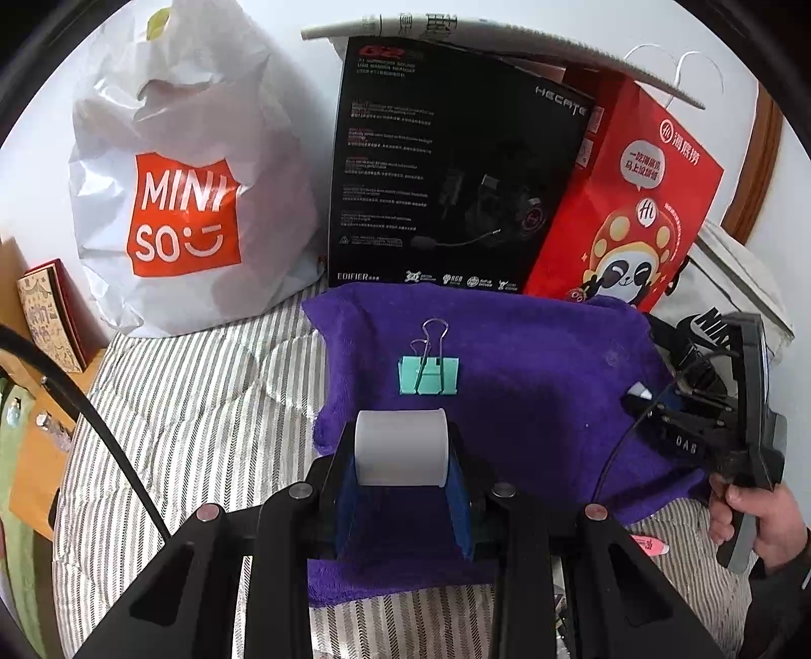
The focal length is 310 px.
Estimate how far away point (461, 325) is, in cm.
26.4
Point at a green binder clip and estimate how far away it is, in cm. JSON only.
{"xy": [429, 376], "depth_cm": 21.8}
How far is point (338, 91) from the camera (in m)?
0.17
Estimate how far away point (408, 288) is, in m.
0.25
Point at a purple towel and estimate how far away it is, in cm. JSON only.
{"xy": [545, 369], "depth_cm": 25.8}
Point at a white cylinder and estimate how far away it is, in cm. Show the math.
Position in the image: (398, 447)
Edges: (355, 448), (448, 448)
Size in pixels = 448 − 355 = 93 px
Physical size ≈ 3.1 cm
Distance = focal length × physical size / size in pixels = 310 × 3.1 / 93 = 10.3 cm
